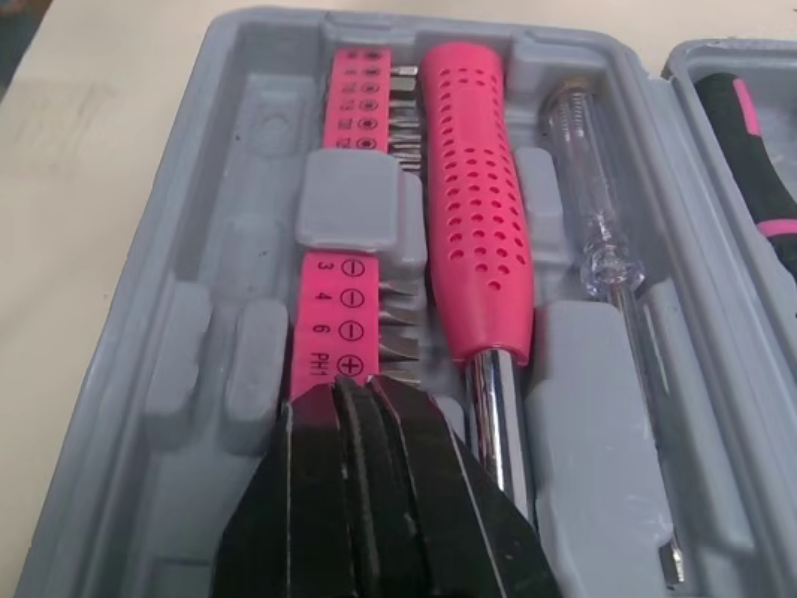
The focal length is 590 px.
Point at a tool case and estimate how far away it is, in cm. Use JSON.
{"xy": [184, 392], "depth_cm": 10.2}
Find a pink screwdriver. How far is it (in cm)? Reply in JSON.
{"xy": [479, 250], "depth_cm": 12.1}
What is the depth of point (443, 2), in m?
0.205
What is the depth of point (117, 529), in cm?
9.1
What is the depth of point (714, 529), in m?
0.095
